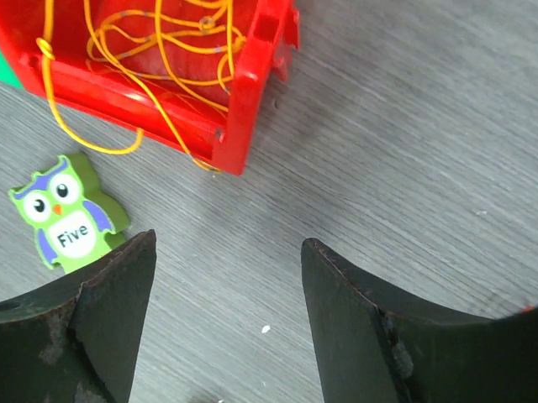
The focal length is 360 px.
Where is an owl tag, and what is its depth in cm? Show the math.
Position in the image: (76, 217)
Edges: (34, 237), (102, 192)
Size in pixels = √((102 − 34)² + (237 − 192)²) = 82 px
Physical size ≈ 4.9 cm
Depth = focal length × physical size / size in pixels = 360 × 4.9 / 82 = 21.5 cm
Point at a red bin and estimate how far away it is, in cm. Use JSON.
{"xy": [94, 88], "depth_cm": 16.3}
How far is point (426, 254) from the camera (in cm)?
19.1
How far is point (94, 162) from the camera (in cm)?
22.0
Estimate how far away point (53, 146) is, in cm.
22.4
